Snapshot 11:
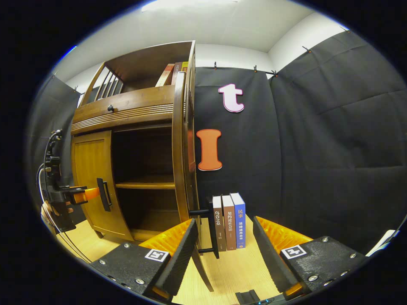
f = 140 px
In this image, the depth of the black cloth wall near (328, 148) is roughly 520 mm.
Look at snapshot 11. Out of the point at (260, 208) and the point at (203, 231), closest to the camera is the point at (203, 231).
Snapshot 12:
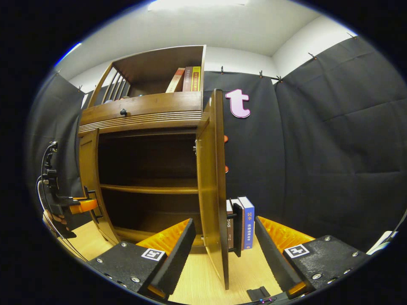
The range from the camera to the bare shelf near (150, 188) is 476 mm.
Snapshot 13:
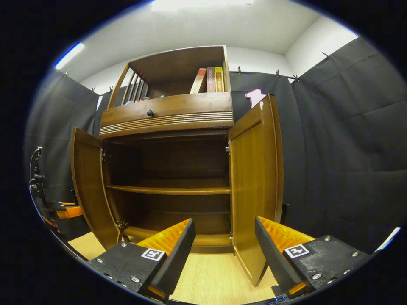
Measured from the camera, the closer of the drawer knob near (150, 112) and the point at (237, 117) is the drawer knob near (150, 112).
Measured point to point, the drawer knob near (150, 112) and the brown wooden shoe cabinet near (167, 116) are 68 mm apart.
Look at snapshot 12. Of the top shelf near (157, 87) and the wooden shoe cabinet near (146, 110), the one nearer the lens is the wooden shoe cabinet.
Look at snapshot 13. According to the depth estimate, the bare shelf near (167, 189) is 496 mm from the camera.
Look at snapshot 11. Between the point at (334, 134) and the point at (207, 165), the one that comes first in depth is the point at (334, 134).
